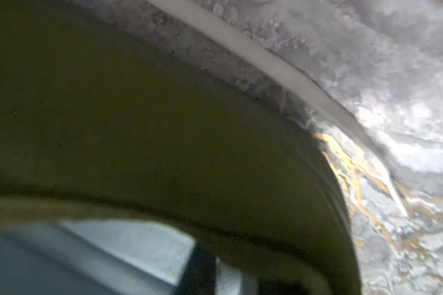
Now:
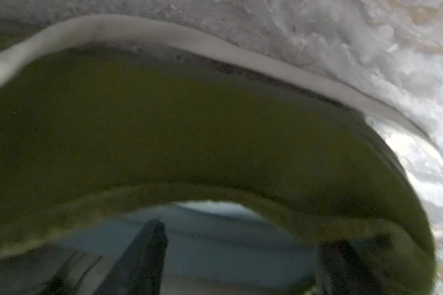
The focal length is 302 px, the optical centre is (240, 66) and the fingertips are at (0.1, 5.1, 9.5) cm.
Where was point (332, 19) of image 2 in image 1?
out of view
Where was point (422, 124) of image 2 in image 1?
[402, 76]
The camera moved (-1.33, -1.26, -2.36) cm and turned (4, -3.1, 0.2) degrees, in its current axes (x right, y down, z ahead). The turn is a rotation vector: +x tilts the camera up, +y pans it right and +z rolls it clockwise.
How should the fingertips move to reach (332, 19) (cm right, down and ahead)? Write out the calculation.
Same point in image 1: out of view, so can't triangulate
Estimated depth ≈ 12.3 cm
Right of the camera = (x − centre x) × depth / focal length = (332 − 240) × 12.3 / 302 = 3.7 cm
Down from the camera = (y − centre y) × depth / focal length = (19 − 66) × 12.3 / 302 = -1.9 cm
From the fingertips = (right, down, depth) − fingertips = (3.7, -1.9, 12.3) − (0.1, 5.1, 9.5) = (3.6, -7.0, 2.8) cm
Is that point where the fingertips would close? no
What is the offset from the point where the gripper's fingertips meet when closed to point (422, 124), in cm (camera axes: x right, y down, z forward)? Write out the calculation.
Same point in image 1: (402, 76)
Lens distortion: small, but non-square pixels can throw off triangulation
Estimated depth ≈ 12.8 cm
Right of the camera ≈ 7.7 cm
Down from the camera ≈ 2.3 cm
From the fingertips = (right, down, depth) − fingertips = (7.7, 2.3, 12.8) − (0.1, 5.1, 9.5) = (7.6, -2.8, 3.3) cm
Is that point where the fingertips would close? no
